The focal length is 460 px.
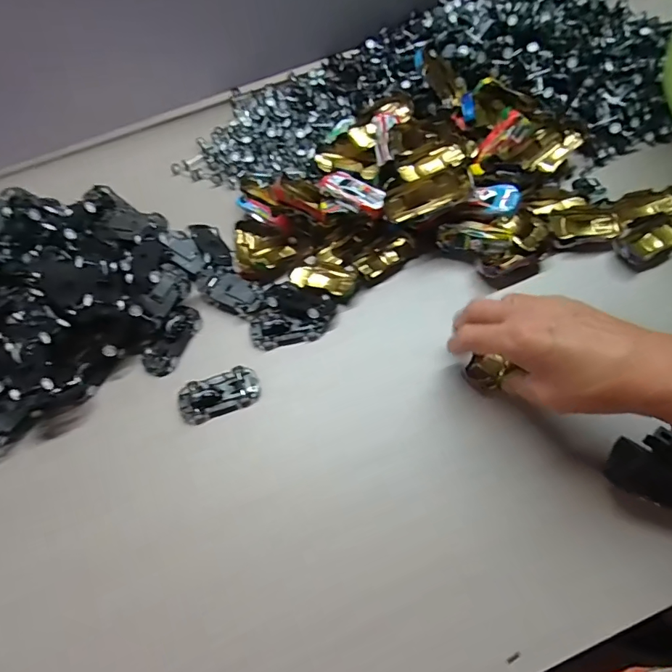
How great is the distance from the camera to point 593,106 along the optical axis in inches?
18.54

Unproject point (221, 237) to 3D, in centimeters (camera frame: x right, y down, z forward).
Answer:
(-11.3, -9.7, 45.2)

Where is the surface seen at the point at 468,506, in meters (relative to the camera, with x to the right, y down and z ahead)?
(0.100, 0.129, 0.346)

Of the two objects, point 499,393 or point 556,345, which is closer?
point 556,345

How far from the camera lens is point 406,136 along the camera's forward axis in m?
0.415

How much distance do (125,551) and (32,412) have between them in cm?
13.5

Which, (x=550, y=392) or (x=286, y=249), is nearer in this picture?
(x=550, y=392)

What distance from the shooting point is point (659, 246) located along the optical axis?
1.334 feet

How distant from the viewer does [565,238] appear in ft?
1.362

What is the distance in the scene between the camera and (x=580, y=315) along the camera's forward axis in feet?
0.940

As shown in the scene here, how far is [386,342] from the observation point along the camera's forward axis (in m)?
0.384

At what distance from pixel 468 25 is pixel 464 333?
35.0cm

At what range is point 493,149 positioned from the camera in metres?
0.402

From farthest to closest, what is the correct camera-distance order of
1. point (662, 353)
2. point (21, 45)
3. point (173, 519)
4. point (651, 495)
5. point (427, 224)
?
point (21, 45) → point (427, 224) → point (173, 519) → point (651, 495) → point (662, 353)

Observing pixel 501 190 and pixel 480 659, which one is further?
pixel 501 190

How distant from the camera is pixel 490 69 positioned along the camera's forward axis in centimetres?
45.7

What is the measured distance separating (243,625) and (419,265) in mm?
334

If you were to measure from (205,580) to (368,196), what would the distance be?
0.345 m

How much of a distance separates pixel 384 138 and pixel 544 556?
360 mm

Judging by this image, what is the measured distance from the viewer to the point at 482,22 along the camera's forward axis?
1.513 ft

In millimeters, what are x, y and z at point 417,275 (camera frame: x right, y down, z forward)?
(75, -56, 420)

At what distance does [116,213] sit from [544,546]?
1.490ft

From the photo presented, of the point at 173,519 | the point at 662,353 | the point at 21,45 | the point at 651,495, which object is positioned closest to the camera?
the point at 662,353
